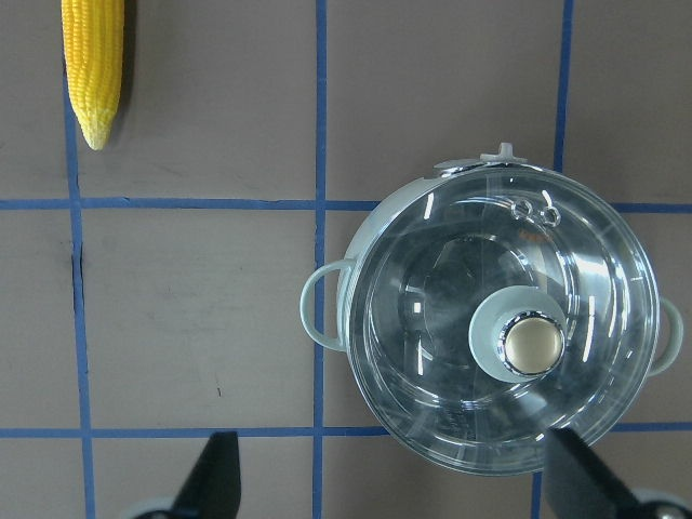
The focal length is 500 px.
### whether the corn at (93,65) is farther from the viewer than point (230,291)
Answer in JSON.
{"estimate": false}

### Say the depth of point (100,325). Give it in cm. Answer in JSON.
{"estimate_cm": 50.6}

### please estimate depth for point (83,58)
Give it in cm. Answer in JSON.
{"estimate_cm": 43.6}

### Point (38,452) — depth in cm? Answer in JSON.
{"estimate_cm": 51.9}

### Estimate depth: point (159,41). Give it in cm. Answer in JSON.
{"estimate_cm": 47.8}

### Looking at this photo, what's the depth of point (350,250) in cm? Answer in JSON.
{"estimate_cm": 44.3}

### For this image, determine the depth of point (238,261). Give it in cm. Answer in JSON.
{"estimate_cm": 50.5}

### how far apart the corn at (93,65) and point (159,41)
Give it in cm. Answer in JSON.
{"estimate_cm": 7.0}

